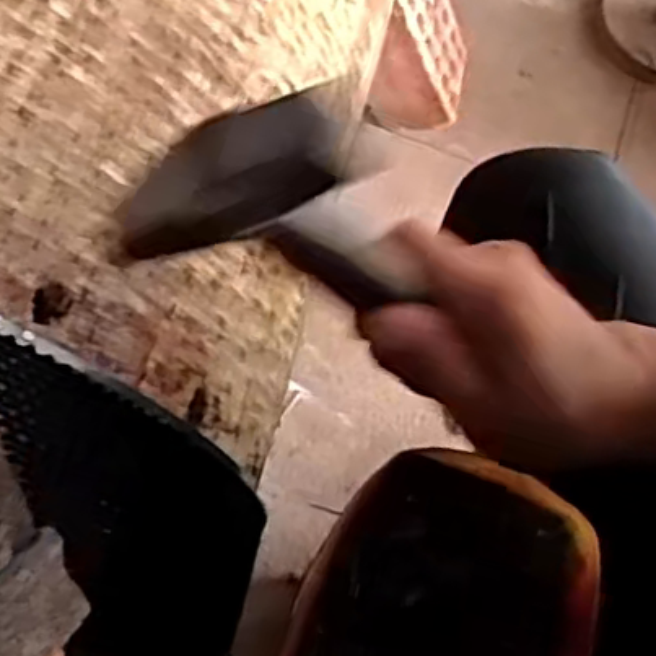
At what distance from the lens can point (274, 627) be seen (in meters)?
0.889

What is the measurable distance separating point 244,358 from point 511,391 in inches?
5.49

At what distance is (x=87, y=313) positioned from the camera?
35.6 centimetres

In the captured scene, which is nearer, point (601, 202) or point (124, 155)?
point (124, 155)

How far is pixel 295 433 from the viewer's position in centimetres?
94.1

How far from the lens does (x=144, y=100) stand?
1.240 ft

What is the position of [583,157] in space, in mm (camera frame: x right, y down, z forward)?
(160, -107, 598)

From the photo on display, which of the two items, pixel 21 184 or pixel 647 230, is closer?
pixel 21 184

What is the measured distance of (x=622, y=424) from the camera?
1.232 ft

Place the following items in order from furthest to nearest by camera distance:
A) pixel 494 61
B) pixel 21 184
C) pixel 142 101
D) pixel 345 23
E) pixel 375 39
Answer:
1. pixel 494 61
2. pixel 375 39
3. pixel 345 23
4. pixel 142 101
5. pixel 21 184

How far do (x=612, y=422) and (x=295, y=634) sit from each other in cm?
19.5

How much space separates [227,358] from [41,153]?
0.424 ft

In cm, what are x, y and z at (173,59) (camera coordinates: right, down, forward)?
(-6.2, -10.8, 39.0)

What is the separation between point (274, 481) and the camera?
92.9 centimetres

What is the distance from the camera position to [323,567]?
48.7 cm

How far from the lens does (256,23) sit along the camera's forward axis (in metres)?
0.432

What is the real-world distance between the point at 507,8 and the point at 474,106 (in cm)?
15.2

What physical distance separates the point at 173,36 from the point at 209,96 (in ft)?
0.095

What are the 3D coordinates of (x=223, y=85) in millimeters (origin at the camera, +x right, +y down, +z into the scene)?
(-44, -104, 415)

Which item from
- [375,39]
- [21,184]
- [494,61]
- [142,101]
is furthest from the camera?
[494,61]

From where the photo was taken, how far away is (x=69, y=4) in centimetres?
35.3

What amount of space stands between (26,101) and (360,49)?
0.835 feet

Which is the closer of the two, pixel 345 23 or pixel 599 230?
pixel 345 23
